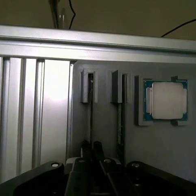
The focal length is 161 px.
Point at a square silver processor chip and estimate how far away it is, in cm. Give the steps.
Location: (168, 100)
Edge pixels: (168, 81), (168, 119)
Apparent size = 119 - 81 = 38 px
Actual size: about 4.2 cm
Depth = focal length * actual size / apparent size = 161 * 4.2 / 38 = 17.8 cm
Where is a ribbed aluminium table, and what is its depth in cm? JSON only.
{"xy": [7, 123], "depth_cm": 18.6}
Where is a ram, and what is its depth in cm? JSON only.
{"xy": [90, 105], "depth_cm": 18.0}
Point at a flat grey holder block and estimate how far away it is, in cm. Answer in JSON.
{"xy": [159, 151], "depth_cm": 18.9}
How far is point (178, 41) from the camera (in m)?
0.202
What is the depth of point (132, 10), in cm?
108.9
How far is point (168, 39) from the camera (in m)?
0.201
